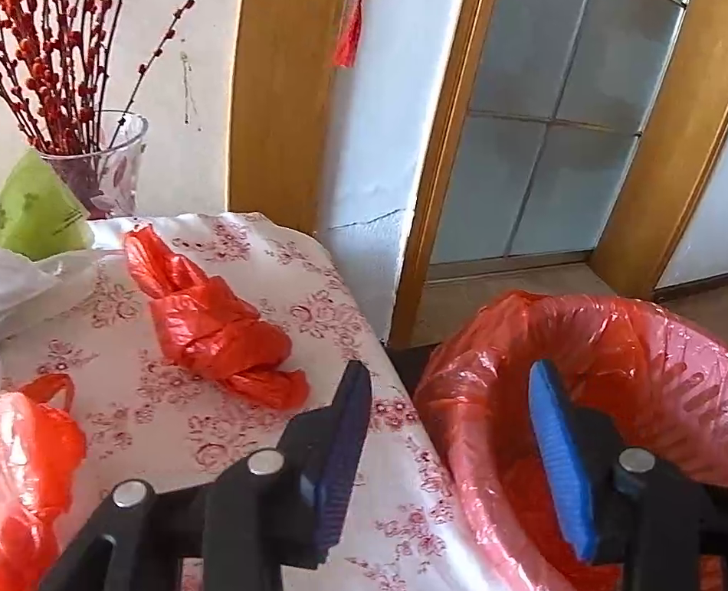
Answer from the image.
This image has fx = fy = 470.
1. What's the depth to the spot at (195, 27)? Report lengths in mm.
I'd say 591 mm.
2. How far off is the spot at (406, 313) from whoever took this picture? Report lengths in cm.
It's 110 cm away.
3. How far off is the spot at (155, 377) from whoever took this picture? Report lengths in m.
The depth is 0.25 m.
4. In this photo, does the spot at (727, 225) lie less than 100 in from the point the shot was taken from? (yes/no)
yes
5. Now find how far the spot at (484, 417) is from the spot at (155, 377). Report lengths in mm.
They're about 184 mm apart.
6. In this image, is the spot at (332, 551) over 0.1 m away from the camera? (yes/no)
yes
